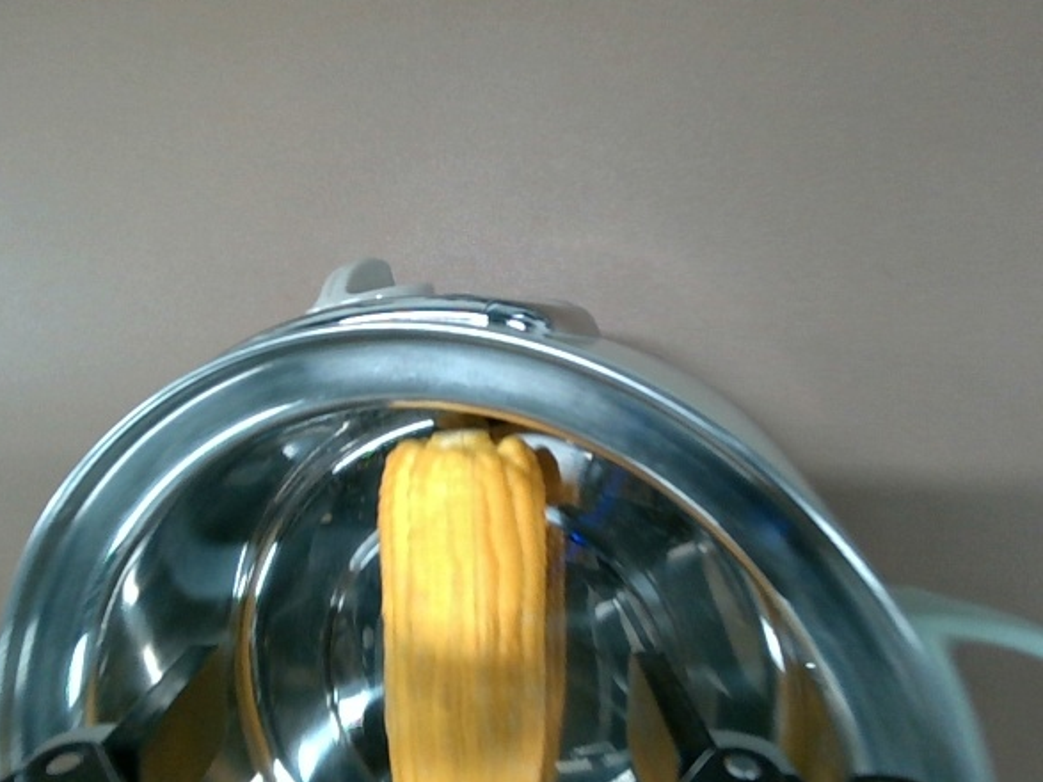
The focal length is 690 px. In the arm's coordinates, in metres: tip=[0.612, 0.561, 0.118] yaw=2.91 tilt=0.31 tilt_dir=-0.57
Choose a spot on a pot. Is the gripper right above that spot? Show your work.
Pot: at (439, 351)
Spot straight below the gripper: (436, 664)
Gap right in the image ~ 0.008 m
Gap up in the image ~ 0.074 m
Image right, in the arm's axes = (cos(yaw), sin(yaw)) = (cos(2.91), sin(2.91)) = (-0.973, 0.230)
Image up, in the arm's axes = (-sin(yaw), cos(yaw)) = (-0.230, -0.973)
Move = gap right * image right + gap up * image up = 0.008 * (-0.973, 0.230) + 0.074 * (-0.230, -0.973) = (-0.025, -0.070) m
New position = tip + move = (0.612, 0.561) + (-0.025, -0.070) = (0.587, 0.491) m
Length of the move = sqrt((-0.025)**2 + (-0.070)**2) = 0.074 m
Lined up (within 0.02 m)? 0.074 >= 0.02, so no
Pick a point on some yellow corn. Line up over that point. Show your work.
Yellow corn: at (466, 610)
Spot straight below the gripper: (436, 664)
Gap right in the image ~ 0.008 m
Gap up in the image ~ 0.014 m
Image right, in the arm's axes = (cos(yaw), sin(yaw)) = (cos(2.91), sin(2.91)) = (-0.973, 0.230)
Image up, in the arm's axes = (-sin(yaw), cos(yaw)) = (-0.230, -0.973)
Move = gap right * image right + gap up * image up = 0.008 * (-0.973, 0.230) + 0.014 * (-0.230, -0.973) = (-0.011, -0.012) m
New position = tip + move = (0.612, 0.561) + (-0.011, -0.012) = (0.601, 0.549) m
Length of the move = sqrt((-0.011)**2 + (-0.012)**2) = 0.016 m
Lined up to begin with (within 0.02 m)? 0.016 < 0.02, so yes
